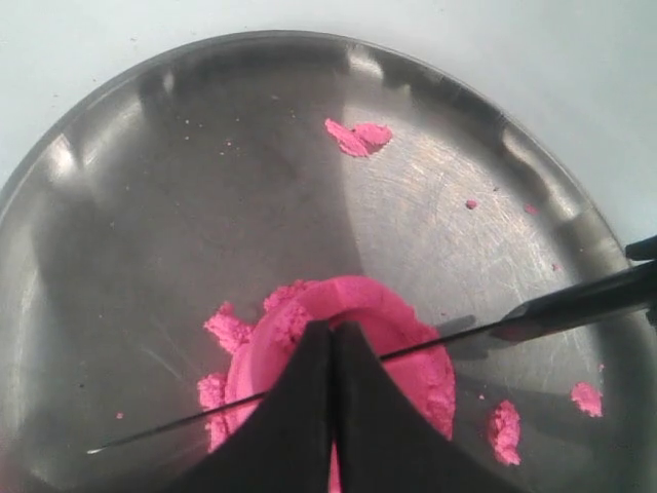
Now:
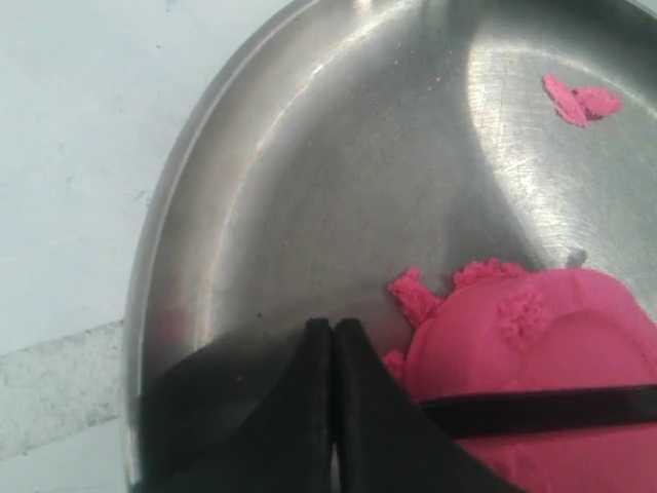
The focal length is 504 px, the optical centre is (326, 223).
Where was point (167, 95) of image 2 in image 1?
out of view
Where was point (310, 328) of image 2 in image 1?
on the gripper
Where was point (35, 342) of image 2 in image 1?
out of view
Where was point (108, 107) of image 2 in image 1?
out of view
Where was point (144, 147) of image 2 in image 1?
out of view
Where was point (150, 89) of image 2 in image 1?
out of view
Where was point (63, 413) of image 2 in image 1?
out of view
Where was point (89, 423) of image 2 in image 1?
out of view
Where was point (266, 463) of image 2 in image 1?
on the gripper
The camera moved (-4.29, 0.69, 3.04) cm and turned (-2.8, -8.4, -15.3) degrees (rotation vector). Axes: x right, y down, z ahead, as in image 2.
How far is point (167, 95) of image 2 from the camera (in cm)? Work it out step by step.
In image 1: out of view, so can't triangulate
Depth by eye ≈ 13.1 cm
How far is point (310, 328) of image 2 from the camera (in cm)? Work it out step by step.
In image 1: it moves with the camera, so can't triangulate
Depth by eye ≈ 11.1 cm
